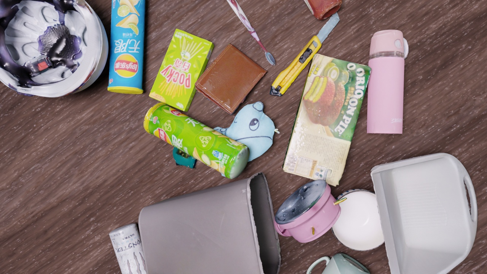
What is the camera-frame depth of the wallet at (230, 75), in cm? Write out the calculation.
Edges: (247, 56), (210, 100)
Actual size parallel to the image plane ≈ 11.9 cm
Size in pixels = sqrt((247 - 210)^2 + (100 - 56)^2) = 57 px
Focal length ≈ 350 px
Distance = focal length * actual size / size in pixels = 350 * 11.9 / 57 = 73.1 cm
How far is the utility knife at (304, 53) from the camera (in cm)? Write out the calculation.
Edges: (337, 12), (271, 95)
Actual size parallel to the image plane ≈ 21.8 cm
Size in pixels = sqrt((337 - 271)^2 + (95 - 12)^2) = 106 px
Distance = focal length * actual size / size in pixels = 350 * 21.8 / 106 = 72.0 cm
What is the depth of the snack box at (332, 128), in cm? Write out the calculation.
Edges: (342, 59), (309, 178)
Actual size parallel to the image plane ≈ 24.6 cm
Size in pixels = sqrt((342 - 309)^2 + (178 - 59)^2) = 123 px
Distance = focal length * actual size / size in pixels = 350 * 24.6 / 123 = 70.0 cm
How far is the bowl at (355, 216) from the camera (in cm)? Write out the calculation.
Edges: (358, 189), (358, 250)
Actual size parallel to the image plane ≈ 12.2 cm
Size in pixels = 250 - 189 = 61 px
Distance = focal length * actual size / size in pixels = 350 * 12.2 / 61 = 70.0 cm
